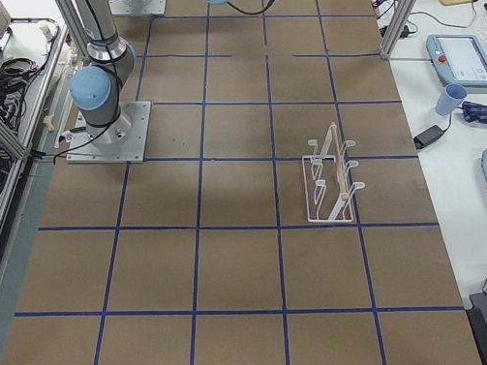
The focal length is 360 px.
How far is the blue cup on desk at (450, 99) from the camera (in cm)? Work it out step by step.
Opposite edges: (438, 113), (461, 85)
Physical span: about 12.7 cm
Apparent span = sqrt((461 - 438)^2 + (113 - 85)^2) = 36 px
Distance from the camera = focal length * physical span / apparent span = 360 * 12.7 / 36 = 127.0 cm
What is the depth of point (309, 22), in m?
1.52
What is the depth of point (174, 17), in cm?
153.8
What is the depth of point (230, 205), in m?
1.10
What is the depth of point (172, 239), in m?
1.05
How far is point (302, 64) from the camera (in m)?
1.40
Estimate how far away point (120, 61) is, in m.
1.08
